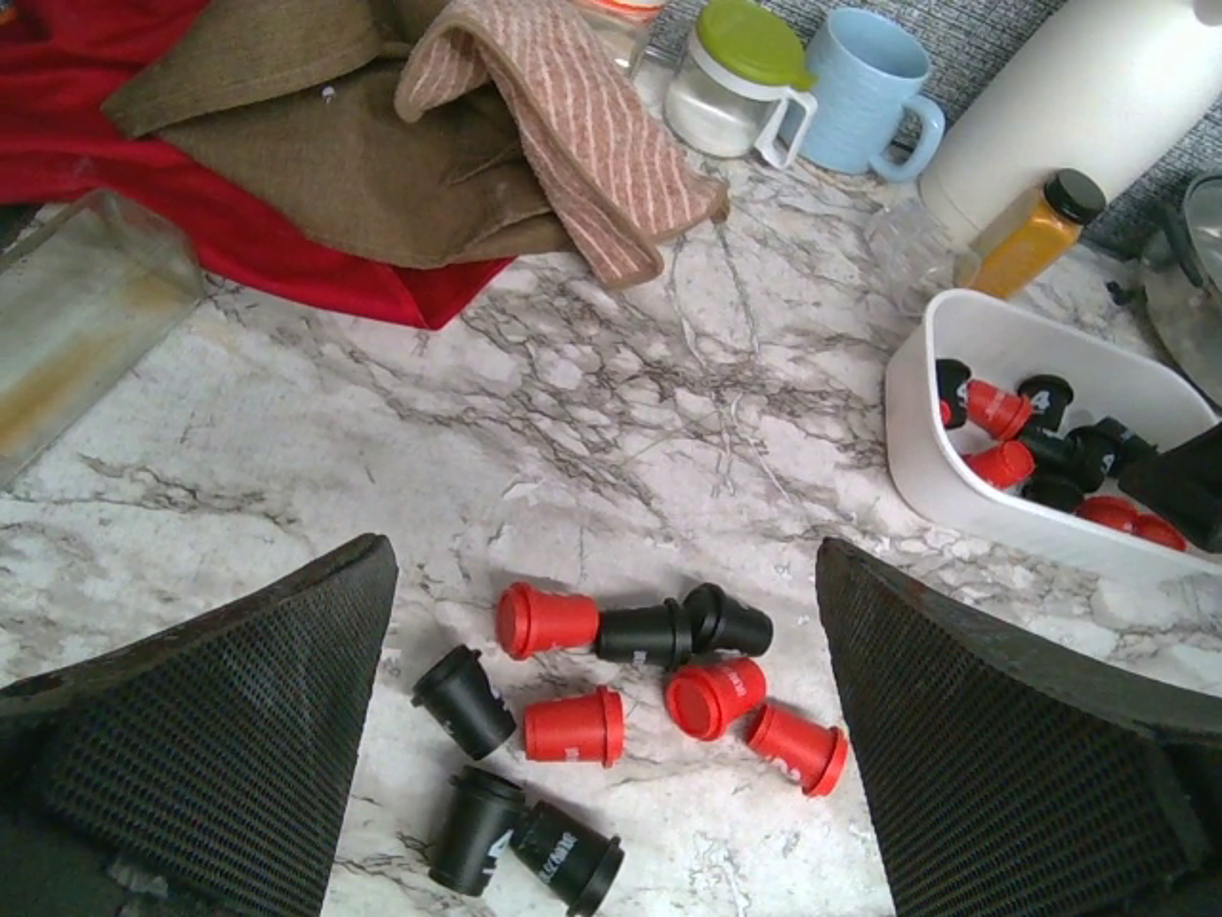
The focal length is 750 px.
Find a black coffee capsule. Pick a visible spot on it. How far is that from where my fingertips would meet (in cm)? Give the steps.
Where the fingertips would meet: at (578, 551), depth: about 15.0 cm
Black coffee capsule: at (569, 858), depth: about 30.1 cm
Ahead = object depth - fingertip depth = 30.1 - 15.0 = 15.1 cm
Right of the fingertips: about -1.0 cm
Down from the fingertips: about 14.3 cm
Total distance = sqrt(ahead^2 + right^2 + down^2) = sqrt(15.1^2 + (-1.0)^2 + 14.3^2) = 20.8 cm
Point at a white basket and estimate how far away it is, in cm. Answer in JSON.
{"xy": [1007, 344], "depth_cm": 53.0}
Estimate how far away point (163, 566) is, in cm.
33.1
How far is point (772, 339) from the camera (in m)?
0.514
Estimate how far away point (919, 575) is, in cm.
46.0
